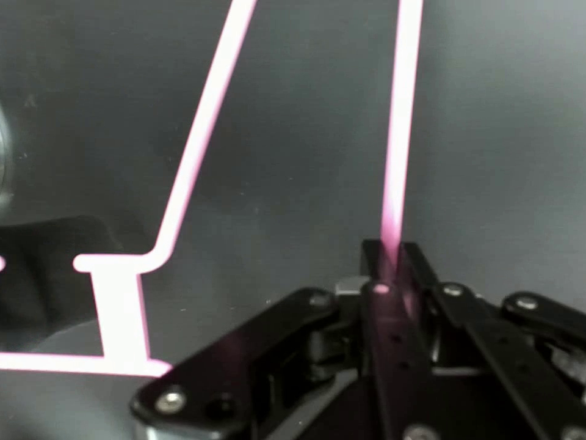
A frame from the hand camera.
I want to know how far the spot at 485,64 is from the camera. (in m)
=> Approximately 0.249 m.
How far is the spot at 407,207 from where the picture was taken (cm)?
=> Close to 28.5 cm.
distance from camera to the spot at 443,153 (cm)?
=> It's 26.9 cm away.
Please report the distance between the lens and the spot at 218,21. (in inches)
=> Close to 12.5 in.
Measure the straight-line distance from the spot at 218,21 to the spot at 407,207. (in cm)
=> That's roughly 18.5 cm.
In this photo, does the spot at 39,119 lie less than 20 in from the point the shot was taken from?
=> yes
